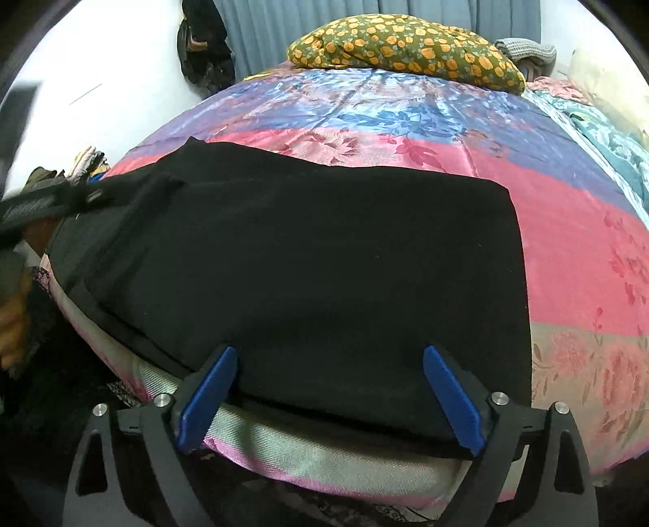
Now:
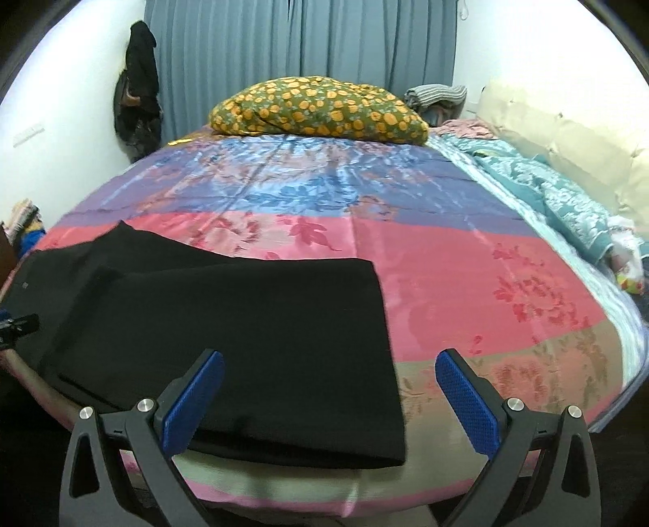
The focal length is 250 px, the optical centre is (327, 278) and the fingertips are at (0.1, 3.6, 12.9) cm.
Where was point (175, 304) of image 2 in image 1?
[255, 212]
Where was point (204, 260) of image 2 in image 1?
[296, 168]
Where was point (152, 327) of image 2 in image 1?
[220, 240]
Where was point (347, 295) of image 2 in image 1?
[478, 223]
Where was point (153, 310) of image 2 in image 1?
[224, 220]
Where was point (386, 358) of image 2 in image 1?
[521, 313]
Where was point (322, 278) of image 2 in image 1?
[448, 197]
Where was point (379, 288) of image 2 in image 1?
[516, 222]
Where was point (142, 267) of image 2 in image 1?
[214, 176]
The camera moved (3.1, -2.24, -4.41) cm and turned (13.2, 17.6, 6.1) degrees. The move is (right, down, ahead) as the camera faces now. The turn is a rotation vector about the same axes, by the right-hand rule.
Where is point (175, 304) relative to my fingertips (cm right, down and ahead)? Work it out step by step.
Same point in image 1: (255, 212)
Lens distortion: too large to triangulate
Depth by eye ≈ 18.5 cm
Right of the camera ≈ -13.0 cm
Down from the camera ≈ 2.2 cm
From the fingertips = (right, down, depth) − fingertips = (-13.0, 2.2, 18.5) − (0.1, 3.6, 12.9) = (-13.1, -1.4, 5.6) cm
If I closed now, would that point be between the fingertips? no
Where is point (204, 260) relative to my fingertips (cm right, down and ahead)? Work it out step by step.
Same point in image 1: (296, 168)
Lens distortion: too large to triangulate
Depth by eye ≈ 23.2 cm
Right of the camera ≈ -12.5 cm
Down from the camera ≈ -1.7 cm
From the fingertips = (right, down, depth) − fingertips = (-12.5, -1.7, 23.2) − (0.1, 3.6, 12.9) = (-12.6, -5.3, 10.3) cm
If I closed now, would that point be between the fingertips? no
